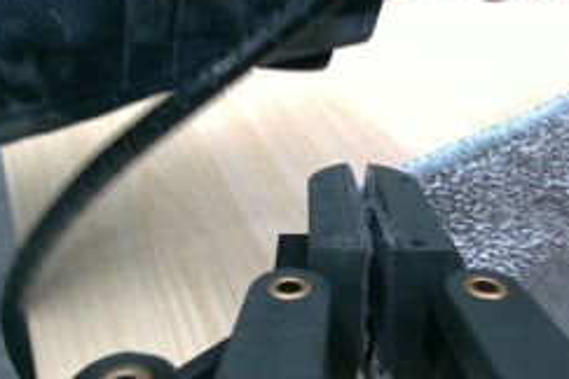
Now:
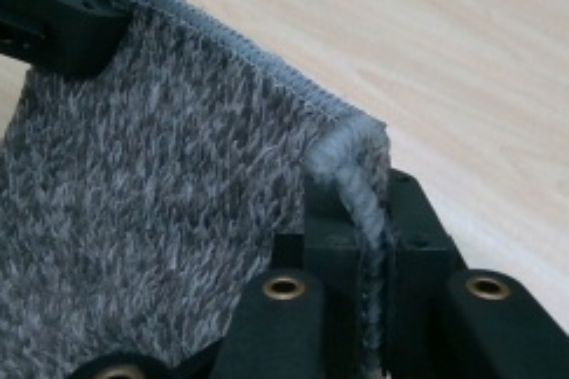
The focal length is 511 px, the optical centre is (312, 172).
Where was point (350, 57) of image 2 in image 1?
out of view
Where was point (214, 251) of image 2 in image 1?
out of view
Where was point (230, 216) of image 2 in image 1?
out of view
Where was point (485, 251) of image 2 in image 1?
out of view
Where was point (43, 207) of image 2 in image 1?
out of view
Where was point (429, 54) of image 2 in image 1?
out of view
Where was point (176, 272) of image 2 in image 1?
out of view
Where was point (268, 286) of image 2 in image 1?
on the gripper
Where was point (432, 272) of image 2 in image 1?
on the gripper
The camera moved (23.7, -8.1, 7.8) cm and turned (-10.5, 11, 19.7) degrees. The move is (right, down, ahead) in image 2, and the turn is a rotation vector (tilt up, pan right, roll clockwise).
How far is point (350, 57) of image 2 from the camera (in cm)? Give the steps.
In image 1: out of view, so can't triangulate
Depth ≈ 24.6 cm
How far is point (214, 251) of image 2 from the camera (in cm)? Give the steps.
In image 1: out of view, so can't triangulate
Depth ≈ 10.9 cm
